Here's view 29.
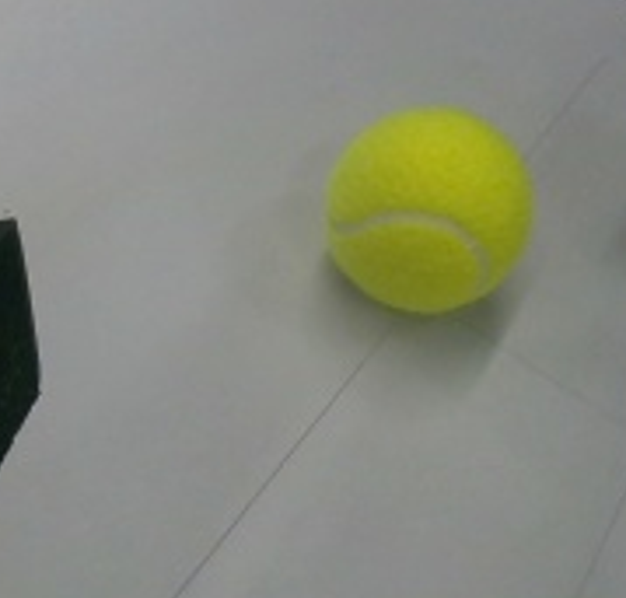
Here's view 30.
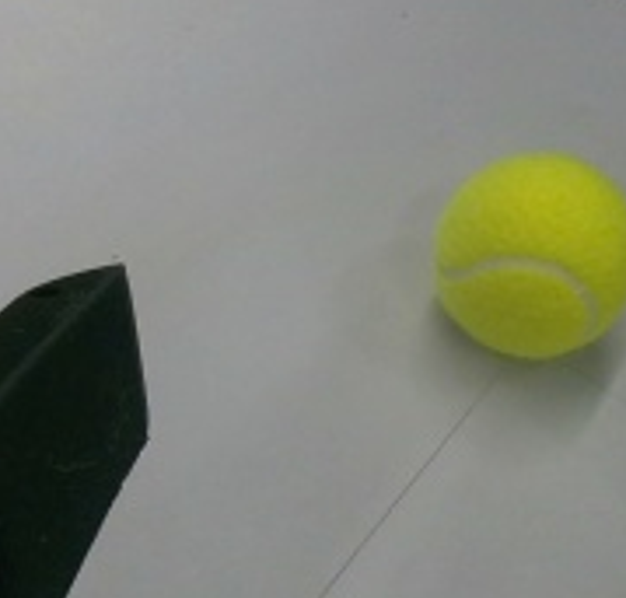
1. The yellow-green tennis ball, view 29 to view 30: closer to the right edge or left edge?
right edge
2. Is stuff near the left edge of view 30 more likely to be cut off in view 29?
yes
